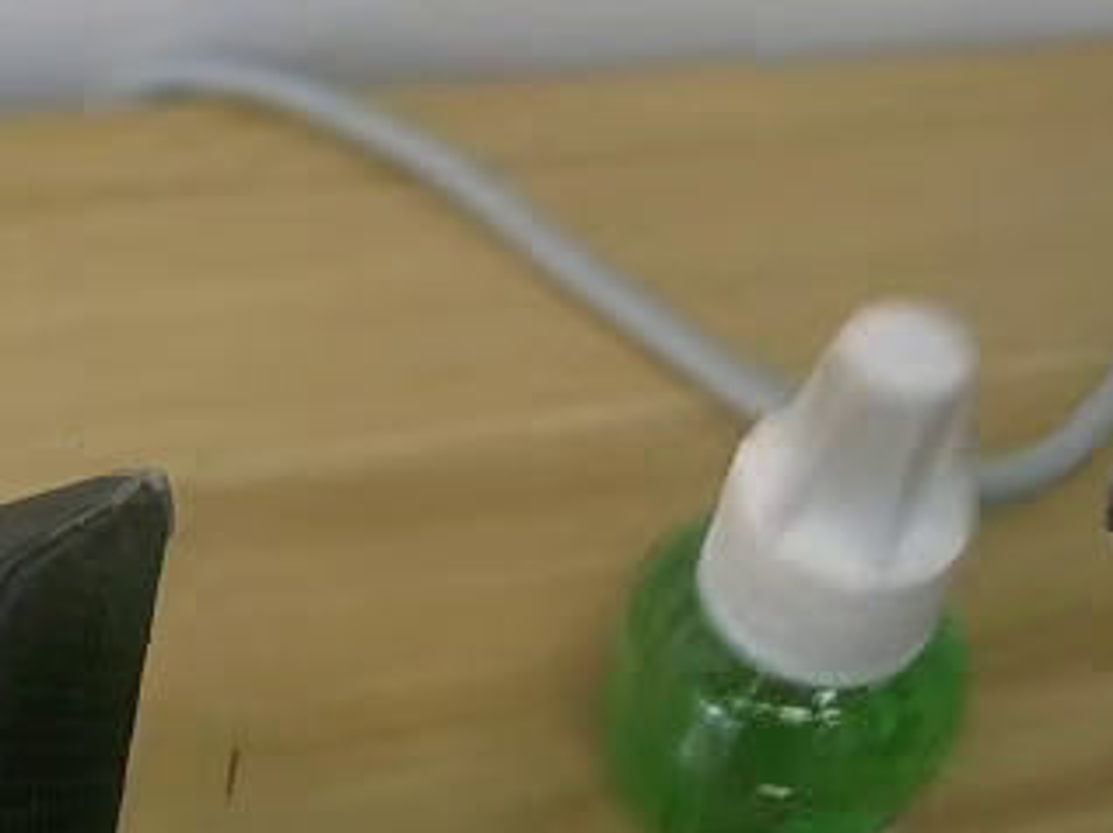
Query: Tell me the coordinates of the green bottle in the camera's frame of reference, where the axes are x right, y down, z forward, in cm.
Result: 2.9, 3.0, 15.0
